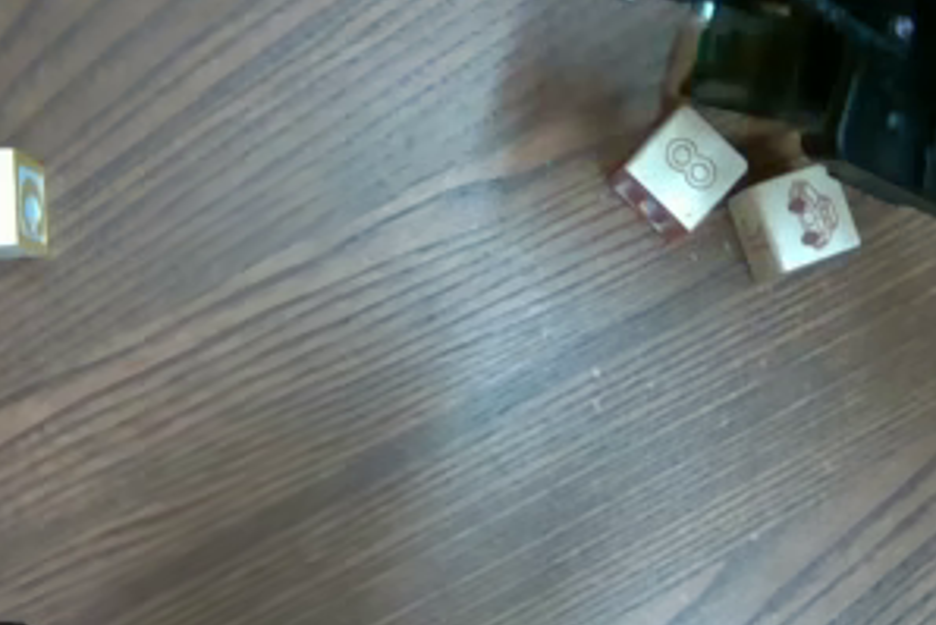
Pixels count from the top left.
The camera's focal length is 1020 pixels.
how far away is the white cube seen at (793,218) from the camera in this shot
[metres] 0.335 metres
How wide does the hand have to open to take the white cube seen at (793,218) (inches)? 1.4 inches
